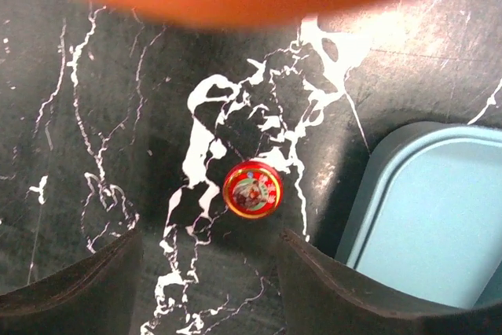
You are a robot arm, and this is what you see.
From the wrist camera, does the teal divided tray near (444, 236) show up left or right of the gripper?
Right.

